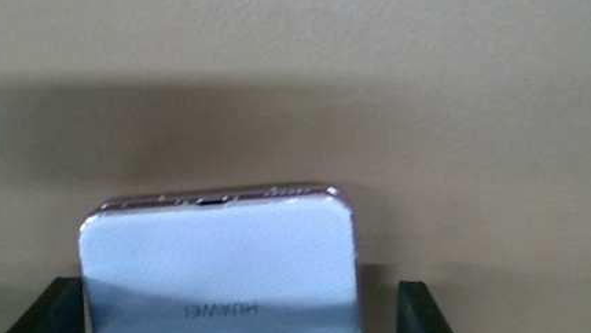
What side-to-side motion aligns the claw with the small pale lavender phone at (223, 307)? 0.003 m left
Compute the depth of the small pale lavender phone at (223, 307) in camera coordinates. 0.138 m
